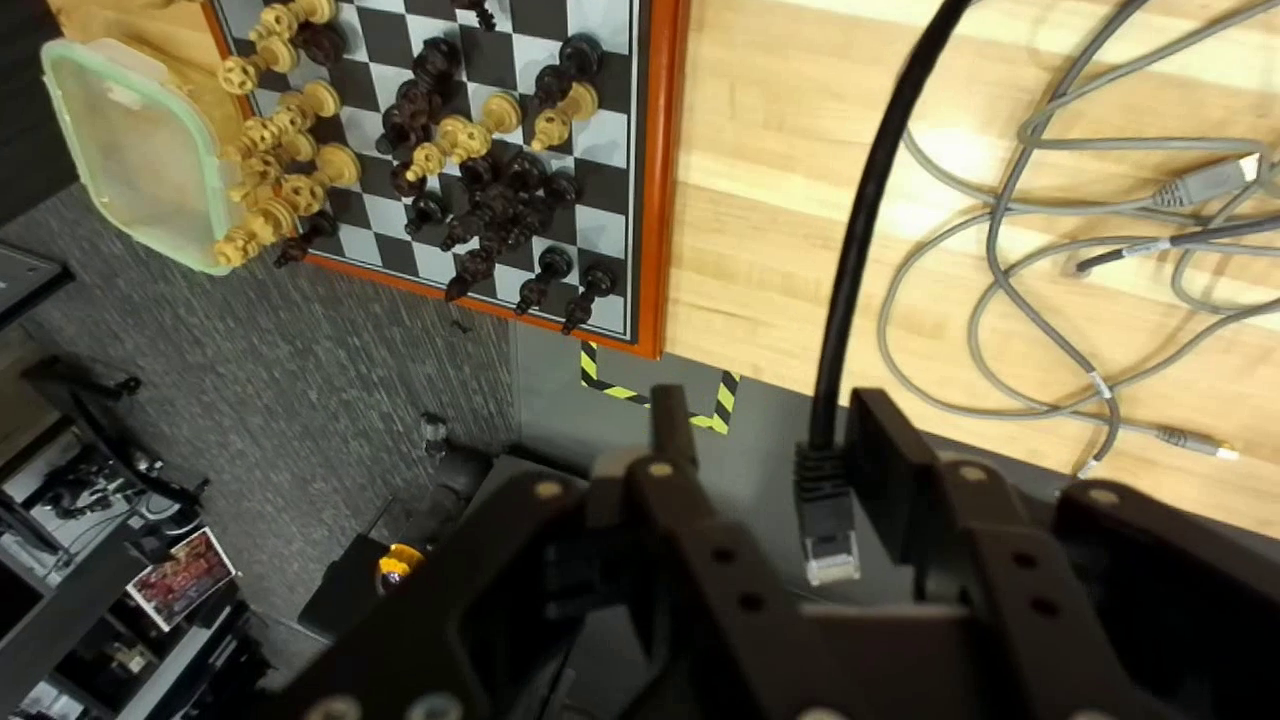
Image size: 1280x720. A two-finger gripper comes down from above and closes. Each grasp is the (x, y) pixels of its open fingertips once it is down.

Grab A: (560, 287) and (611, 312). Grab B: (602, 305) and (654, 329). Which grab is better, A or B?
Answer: A

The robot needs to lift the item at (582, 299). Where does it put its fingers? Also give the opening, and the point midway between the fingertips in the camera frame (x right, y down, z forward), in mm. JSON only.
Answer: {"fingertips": [[564, 289], [603, 316]], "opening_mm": 35, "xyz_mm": [-42, -42, 542]}

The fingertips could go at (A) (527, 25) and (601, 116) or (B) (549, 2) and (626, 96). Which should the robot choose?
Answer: A

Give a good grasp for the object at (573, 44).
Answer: [[513, 80], [612, 96]]

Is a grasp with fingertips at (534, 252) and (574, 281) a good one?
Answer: No

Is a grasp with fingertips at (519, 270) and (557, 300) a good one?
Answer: Yes

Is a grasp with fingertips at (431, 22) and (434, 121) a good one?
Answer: No

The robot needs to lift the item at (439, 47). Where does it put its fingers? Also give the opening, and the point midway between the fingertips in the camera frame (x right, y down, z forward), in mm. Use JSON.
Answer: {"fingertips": [[408, 44], [466, 99]], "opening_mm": 48, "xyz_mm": [-134, -190, 484]}

